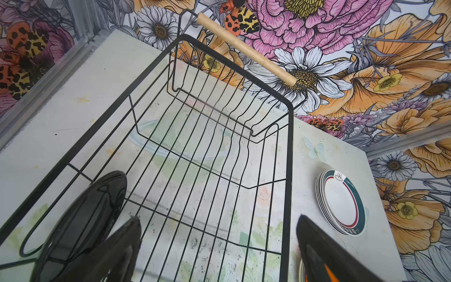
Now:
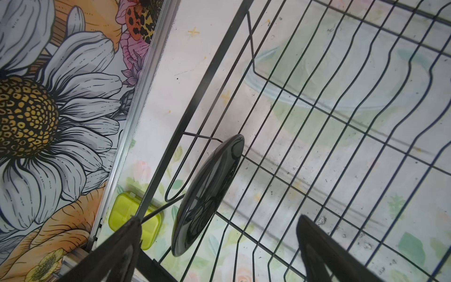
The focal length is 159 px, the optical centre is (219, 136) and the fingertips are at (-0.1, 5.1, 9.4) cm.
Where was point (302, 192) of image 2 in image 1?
[176, 219]
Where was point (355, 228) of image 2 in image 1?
[213, 236]
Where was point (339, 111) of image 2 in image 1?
[195, 159]
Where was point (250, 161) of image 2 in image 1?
[133, 202]
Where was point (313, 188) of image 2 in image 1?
[184, 215]
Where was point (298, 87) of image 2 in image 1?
[170, 144]
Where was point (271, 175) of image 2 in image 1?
[152, 211]
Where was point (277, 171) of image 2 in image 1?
[157, 207]
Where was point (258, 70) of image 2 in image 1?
[142, 133]
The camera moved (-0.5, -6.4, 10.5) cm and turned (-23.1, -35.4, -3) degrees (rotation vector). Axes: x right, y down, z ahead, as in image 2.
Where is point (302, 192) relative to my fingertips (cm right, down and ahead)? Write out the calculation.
In image 1: (176, 219)
Lens distortion: small, but non-square pixels can throw off triangulation
Estimated depth: about 25.6 cm
Right of the camera: about 13.4 cm
Down from the camera: about 8.6 cm
Offset = (right, down, depth) - fingertips = (13.4, 8.6, 25.6) - (-0.1, 5.1, 9.4) = (13.5, 3.5, 16.2) cm
If I closed now, would that point be between the fingertips? no
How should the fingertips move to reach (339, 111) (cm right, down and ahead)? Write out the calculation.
In image 1: (195, 159)
Lens distortion: small
With the camera's turn undone = (195, 159) rotated by (23.1, 35.4, 3) degrees = (302, 92)
Shift in x = 302 - 339 = -37 px
Pixels from centre = 302 - 219 = 83 px
Depth = (focal length * move right - pixels from centre * move ahead) / shift = (159 * (-0.5) - 83 * 10.5) / (-37) = (-79.5 - 871.5) / (-37) = -951 / (-37) = 25.7 cm
Right of the camera: about 19.4 cm
Down from the camera: about -3.7 cm
Offset = (right, down, depth) - fingertips = (19.4, -3.7, 25.7) - (-0.1, 5.1, 9.4) = (19.5, -8.8, 16.3) cm
If I closed now, would that point be between the fingertips? no
